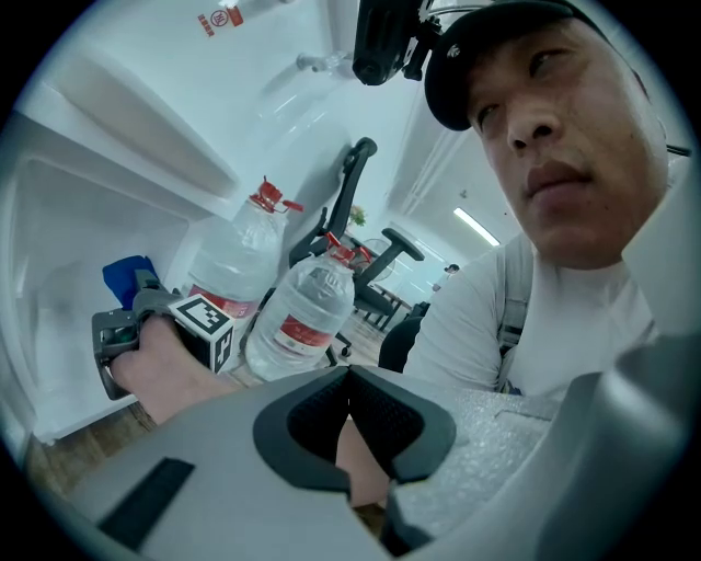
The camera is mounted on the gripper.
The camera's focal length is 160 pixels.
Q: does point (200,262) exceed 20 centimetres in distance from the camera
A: Yep
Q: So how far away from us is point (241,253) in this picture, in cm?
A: That's 30.4 centimetres.
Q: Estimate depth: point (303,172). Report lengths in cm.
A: It's 68.1 centimetres away.
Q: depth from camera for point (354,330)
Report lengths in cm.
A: 192.1 centimetres, roughly.
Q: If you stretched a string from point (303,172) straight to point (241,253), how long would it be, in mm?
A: I get 588 millimetres.
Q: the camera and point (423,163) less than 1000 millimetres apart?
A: Nope
